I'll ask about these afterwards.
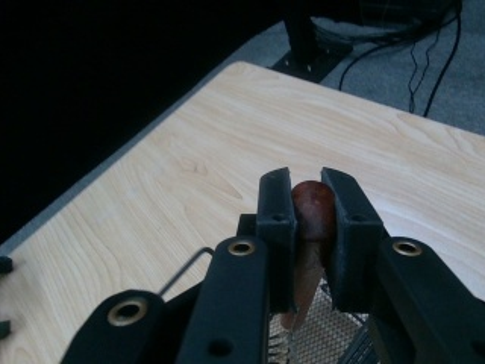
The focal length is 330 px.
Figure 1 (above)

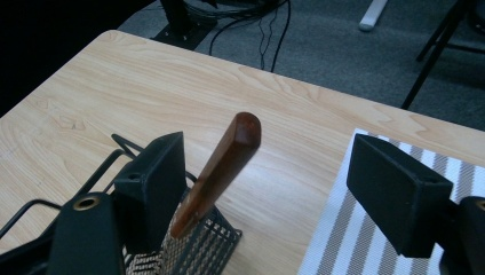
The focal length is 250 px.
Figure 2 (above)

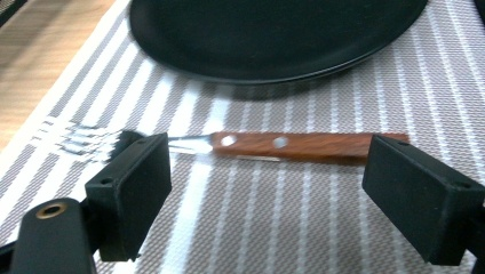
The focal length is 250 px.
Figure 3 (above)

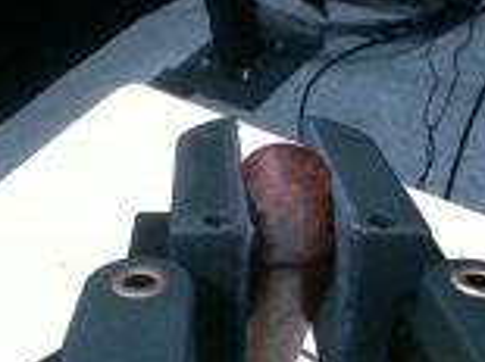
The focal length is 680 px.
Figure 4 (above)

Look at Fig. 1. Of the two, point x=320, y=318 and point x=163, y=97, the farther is point x=163, y=97.
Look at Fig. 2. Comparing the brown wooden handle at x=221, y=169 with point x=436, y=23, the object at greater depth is point x=436, y=23.
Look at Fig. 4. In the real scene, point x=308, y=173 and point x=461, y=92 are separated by 1.466 m, point to point.
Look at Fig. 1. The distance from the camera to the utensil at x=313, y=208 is 0.088 m.
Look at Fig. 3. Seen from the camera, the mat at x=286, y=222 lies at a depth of 0.115 m.
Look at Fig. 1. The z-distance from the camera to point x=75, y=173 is 1.280 m.
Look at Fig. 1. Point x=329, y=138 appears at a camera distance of 0.387 m.
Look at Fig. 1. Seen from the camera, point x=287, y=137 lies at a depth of 0.415 m.
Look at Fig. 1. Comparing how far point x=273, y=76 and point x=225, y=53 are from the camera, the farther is point x=225, y=53.
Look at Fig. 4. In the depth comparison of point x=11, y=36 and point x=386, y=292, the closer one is point x=386, y=292.
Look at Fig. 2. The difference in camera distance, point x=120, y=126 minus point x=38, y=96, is -0.064 m.
